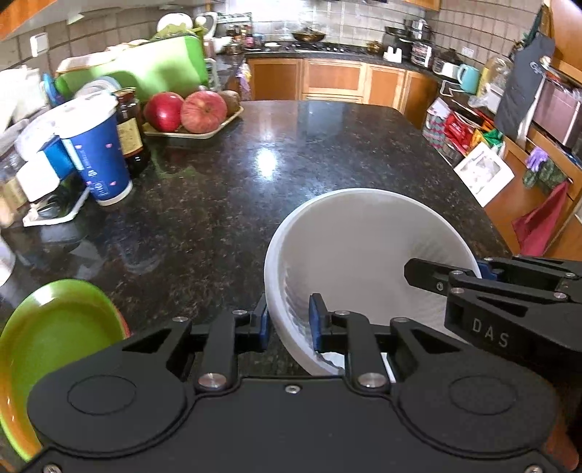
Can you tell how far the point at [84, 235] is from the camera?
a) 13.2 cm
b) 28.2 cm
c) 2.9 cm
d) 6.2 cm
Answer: b
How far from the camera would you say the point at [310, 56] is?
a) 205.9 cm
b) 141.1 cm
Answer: a
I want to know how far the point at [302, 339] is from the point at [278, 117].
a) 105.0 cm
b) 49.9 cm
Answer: b
